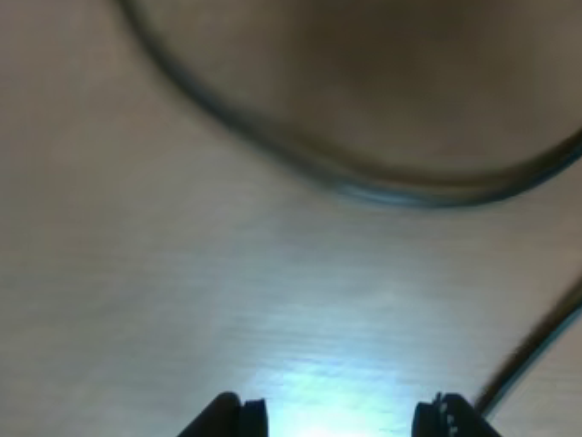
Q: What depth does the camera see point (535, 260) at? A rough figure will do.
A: 18 cm.
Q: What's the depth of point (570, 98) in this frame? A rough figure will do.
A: 17 cm.
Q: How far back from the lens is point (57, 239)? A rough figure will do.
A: 19 cm.
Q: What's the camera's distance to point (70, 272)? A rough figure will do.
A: 19 cm.
